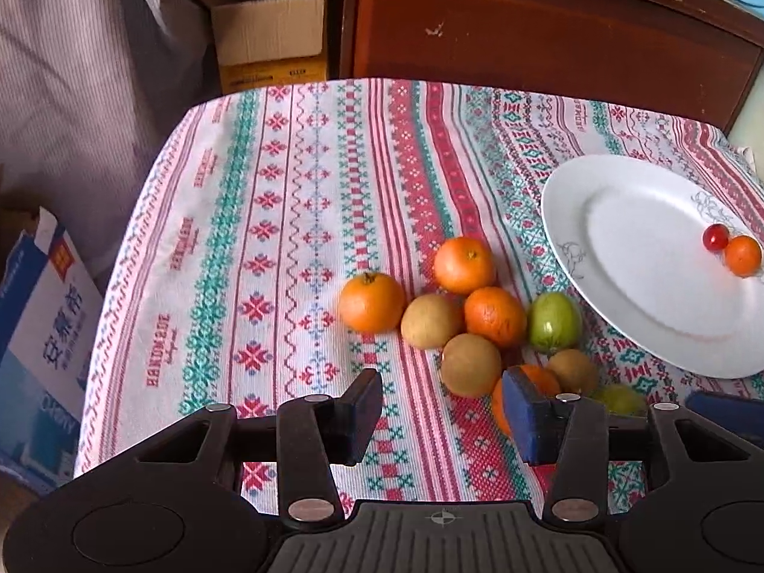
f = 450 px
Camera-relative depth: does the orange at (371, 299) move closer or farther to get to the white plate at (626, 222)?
farther
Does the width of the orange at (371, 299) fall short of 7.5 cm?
yep
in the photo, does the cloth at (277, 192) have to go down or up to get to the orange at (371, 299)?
down
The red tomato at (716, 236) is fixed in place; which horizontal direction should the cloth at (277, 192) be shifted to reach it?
right
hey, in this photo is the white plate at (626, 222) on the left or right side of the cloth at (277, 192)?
right
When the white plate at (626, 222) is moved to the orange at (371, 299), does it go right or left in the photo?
left
